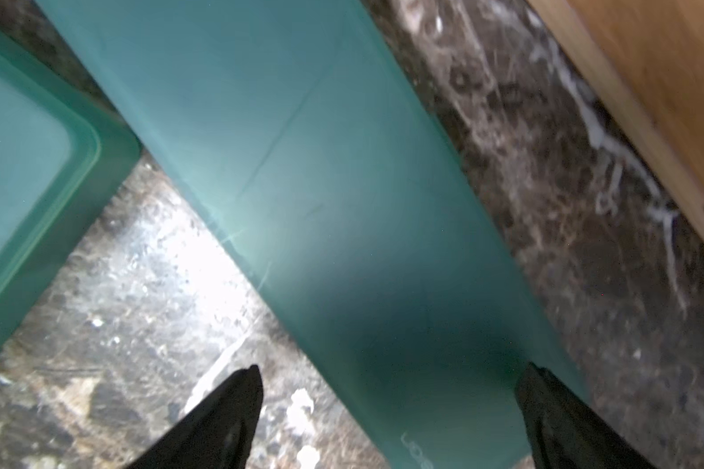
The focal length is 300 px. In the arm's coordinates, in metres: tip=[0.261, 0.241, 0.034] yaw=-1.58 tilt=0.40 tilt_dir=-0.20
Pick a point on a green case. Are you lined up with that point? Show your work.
Green case: at (52, 155)
Going straight down, the gripper lands at: (388, 373)
Gap right in the image ≈ -0.093 m
Gap up in the image ≈ 0.064 m
Image right, in the arm's axes = (cos(yaw), sin(yaw)) = (cos(-1.58), sin(-1.58)) = (-0.009, -1.000)
Image up, in the arm's axes = (-sin(yaw), cos(yaw)) = (1.000, -0.009)
Move = gap right · image right + gap up · image up = -0.093 · (-0.009, -1.000) + 0.064 · (1.000, -0.009) = (0.065, 0.092) m
Target = tip + move = (0.261, 0.241) + (0.065, 0.092) = (0.326, 0.333) m
Distance to move = √(0.065² + 0.092²) = 0.113 m
Lined up (within 0.02 m)? 0.113 ≥ 0.02, so no
